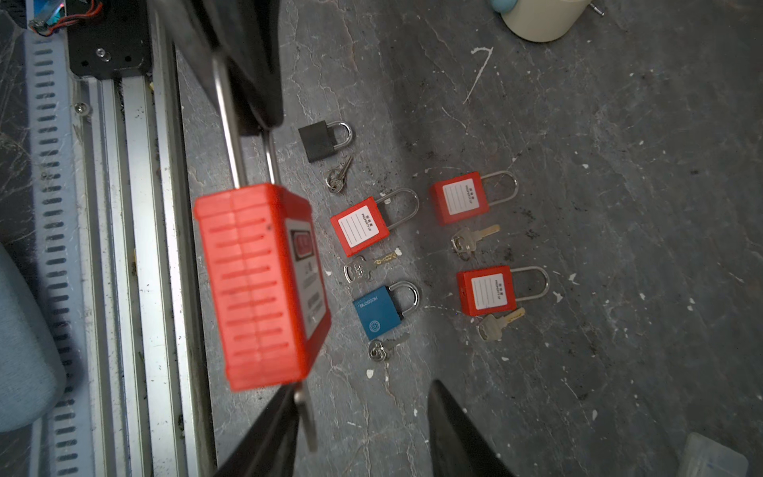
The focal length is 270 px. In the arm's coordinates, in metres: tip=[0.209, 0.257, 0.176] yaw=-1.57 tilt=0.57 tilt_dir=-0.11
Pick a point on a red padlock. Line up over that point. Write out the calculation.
Red padlock: at (459, 197)
Spot straight below the gripper: (350, 311)
Offset right in the image ≈ 0.103 m
Offset up in the image ≈ 0.101 m
Image right, in the arm's axes = (cos(yaw), sin(yaw)) = (cos(-1.57), sin(-1.57)) = (0.001, -1.000)
Image up, in the arm's axes = (-sin(yaw), cos(yaw)) = (1.000, 0.001)
Move = offset right × image right + offset up × image up = 0.103 × (0.001, -1.000) + 0.101 × (1.000, 0.001) = (0.101, -0.103) m
Goal = tip + move = (0.209, 0.257) + (0.101, -0.103) = (0.310, 0.154) m
Length of the move = √(0.101² + (-0.103)²) = 0.144 m
Lined up before the move (within 0.02 m)? 0.144 ≥ 0.02, so no
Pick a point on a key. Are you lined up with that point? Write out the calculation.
Key: at (491, 326)
Spot straight below the gripper: (350, 311)
Offset right in the image ≈ 0.139 m
Offset up in the image ≈ -0.016 m
Image right, in the arm's axes = (cos(yaw), sin(yaw)) = (cos(-1.57), sin(-1.57)) = (0.001, -1.000)
Image up, in the arm's axes = (-sin(yaw), cos(yaw)) = (1.000, 0.001)
Move = offset right × image right + offset up × image up = 0.139 × (0.001, -1.000) + (-0.016) × (1.000, 0.001) = (-0.016, -0.139) m
Goal = tip + move = (0.209, 0.257) + (-0.016, -0.139) = (0.193, 0.118) m
Length of the move = √((-0.016)² + (-0.139)²) = 0.140 m
Lined up (within 0.02 m)? 0.140 ≥ 0.02, so no
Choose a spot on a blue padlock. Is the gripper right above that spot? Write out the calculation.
Blue padlock: at (380, 317)
Spot straight below the gripper: (350, 311)
Offset right in the image ≈ 0.027 m
Offset up in the image ≈ -0.003 m
Image right, in the arm's axes = (cos(yaw), sin(yaw)) = (cos(-1.57), sin(-1.57)) = (0.001, -1.000)
Image up, in the arm's axes = (-sin(yaw), cos(yaw)) = (1.000, 0.001)
Move = offset right × image right + offset up × image up = 0.027 × (0.001, -1.000) + (-0.003) × (1.000, 0.001) = (-0.003, -0.027) m
Goal = tip + move = (0.209, 0.257) + (-0.003, -0.027) = (0.206, 0.230) m
Length of the move = √((-0.003)² + (-0.027)²) = 0.027 m
Lined up (within 0.02 m)? 0.027 ≥ 0.02, so no
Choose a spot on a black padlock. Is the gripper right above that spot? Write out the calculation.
Black padlock: at (319, 144)
Spot straight below the gripper: (350, 311)
Offset right in the image ≈ -0.030 m
Offset up in the image ≈ 0.151 m
Image right, in the arm's axes = (cos(yaw), sin(yaw)) = (cos(-1.57), sin(-1.57)) = (0.001, -1.000)
Image up, in the arm's axes = (-sin(yaw), cos(yaw)) = (1.000, 0.001)
Move = offset right × image right + offset up × image up = -0.030 × (0.001, -1.000) + 0.151 × (1.000, 0.001) = (0.151, 0.030) m
Goal = tip + move = (0.209, 0.257) + (0.151, 0.030) = (0.360, 0.287) m
Length of the move = √(0.151² + 0.030²) = 0.154 m
Lined up (within 0.02 m)? 0.154 ≥ 0.02, so no
